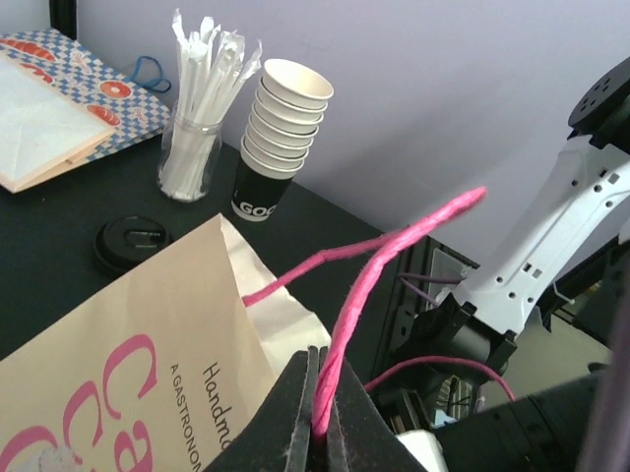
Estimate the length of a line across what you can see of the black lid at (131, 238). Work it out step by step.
Actual span ≈ 7.8 cm
Edge pixels: (96, 261), (157, 222)
Apparent span = √((157 - 96)² + (261 - 222)²) = 72 px
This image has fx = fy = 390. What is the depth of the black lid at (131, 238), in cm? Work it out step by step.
Depth = focal length · actual span / apparent span = 390 · 7.8 / 72 = 42.2 cm
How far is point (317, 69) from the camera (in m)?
0.619
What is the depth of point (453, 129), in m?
0.607
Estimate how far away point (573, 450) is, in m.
0.170
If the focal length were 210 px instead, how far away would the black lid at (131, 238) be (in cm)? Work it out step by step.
Depth = focal length · actual span / apparent span = 210 · 7.8 / 72 = 22.8 cm
